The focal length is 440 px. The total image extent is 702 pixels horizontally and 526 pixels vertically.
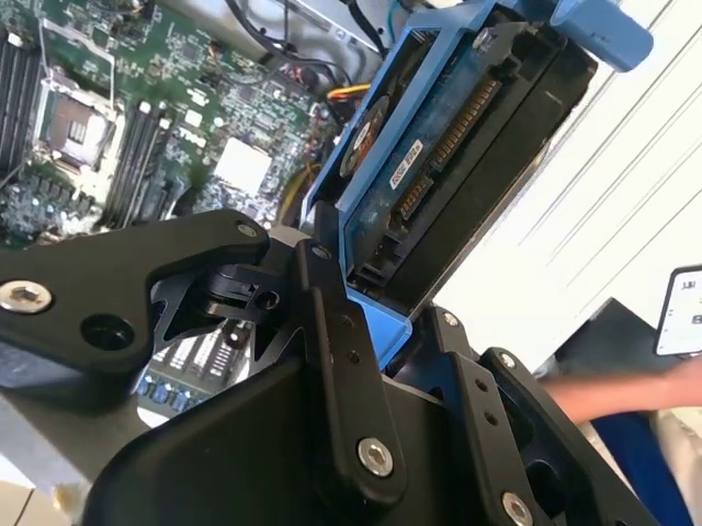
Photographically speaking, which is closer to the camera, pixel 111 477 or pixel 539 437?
pixel 111 477

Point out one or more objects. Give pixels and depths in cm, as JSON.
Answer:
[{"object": "disk", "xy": [439, 153], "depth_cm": 11.4}]

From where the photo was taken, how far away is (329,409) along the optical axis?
6.8 cm

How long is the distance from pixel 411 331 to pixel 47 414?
7.9 centimetres

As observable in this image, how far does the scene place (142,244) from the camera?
0.278 feet

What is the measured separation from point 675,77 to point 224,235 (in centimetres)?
47.9

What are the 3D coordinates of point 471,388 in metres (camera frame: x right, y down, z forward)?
(0.025, 0.026, 0.091)

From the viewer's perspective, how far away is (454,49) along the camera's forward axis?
12.8cm

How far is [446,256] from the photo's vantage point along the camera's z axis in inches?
4.59

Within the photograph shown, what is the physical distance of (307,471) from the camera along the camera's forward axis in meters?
0.065

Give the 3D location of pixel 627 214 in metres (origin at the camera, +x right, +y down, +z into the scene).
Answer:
(0.300, -0.052, 0.464)

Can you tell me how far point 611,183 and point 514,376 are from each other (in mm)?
427

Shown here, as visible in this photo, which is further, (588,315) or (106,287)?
(588,315)

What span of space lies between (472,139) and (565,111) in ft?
0.072

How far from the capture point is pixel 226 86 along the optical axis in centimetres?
39.7

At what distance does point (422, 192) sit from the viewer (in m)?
0.117

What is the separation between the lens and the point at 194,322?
0.327 feet
